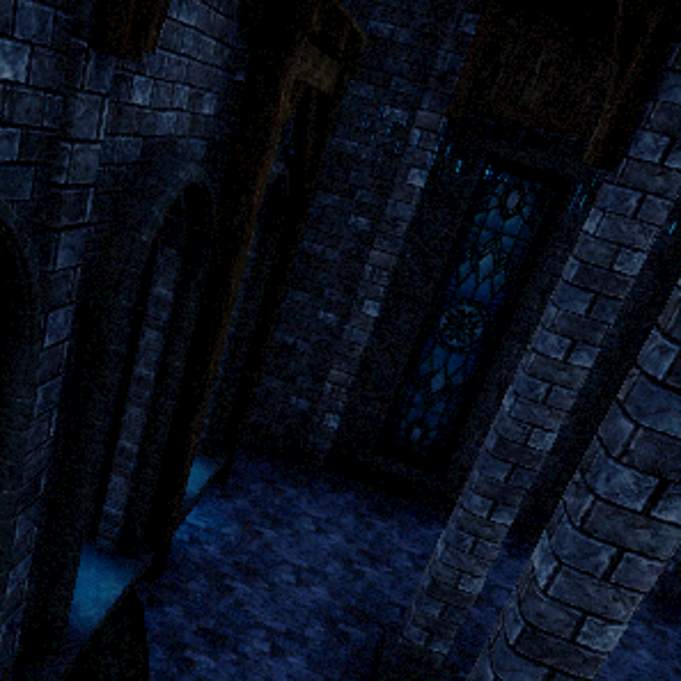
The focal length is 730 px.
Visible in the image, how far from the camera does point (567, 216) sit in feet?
37.2

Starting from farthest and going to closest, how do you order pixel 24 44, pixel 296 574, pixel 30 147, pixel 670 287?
1. pixel 670 287
2. pixel 296 574
3. pixel 30 147
4. pixel 24 44

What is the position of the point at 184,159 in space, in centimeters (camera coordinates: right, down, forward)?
(-119, -129, 561)

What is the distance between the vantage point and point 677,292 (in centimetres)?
391

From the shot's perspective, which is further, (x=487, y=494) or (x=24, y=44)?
(x=487, y=494)

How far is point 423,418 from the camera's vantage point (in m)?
12.5

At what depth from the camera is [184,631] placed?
7493 millimetres

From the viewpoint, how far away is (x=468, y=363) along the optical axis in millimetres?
12241

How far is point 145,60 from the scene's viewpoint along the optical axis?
4807mm

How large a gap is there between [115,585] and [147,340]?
8.28 feet

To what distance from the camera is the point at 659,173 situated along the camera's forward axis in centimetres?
638

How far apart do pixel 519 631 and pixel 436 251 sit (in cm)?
818

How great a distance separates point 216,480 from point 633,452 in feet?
26.4

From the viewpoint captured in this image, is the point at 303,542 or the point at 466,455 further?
the point at 466,455

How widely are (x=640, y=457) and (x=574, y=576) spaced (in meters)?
0.71

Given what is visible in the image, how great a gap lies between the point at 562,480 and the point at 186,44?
9.14m

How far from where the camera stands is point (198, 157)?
21.0ft

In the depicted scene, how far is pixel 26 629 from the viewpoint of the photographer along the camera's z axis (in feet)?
18.2

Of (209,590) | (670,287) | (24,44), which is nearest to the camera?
(24,44)

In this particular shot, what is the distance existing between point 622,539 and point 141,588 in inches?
230

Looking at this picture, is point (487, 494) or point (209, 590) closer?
point (487, 494)

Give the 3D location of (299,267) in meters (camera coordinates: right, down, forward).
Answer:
(-0.72, -1.05, 11.81)

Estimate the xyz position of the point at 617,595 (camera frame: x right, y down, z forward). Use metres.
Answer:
(1.42, 1.35, 3.90)
